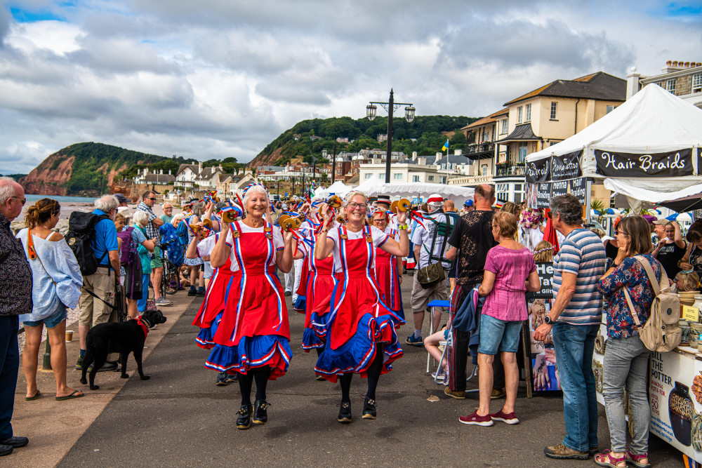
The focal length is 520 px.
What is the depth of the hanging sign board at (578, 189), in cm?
713.7
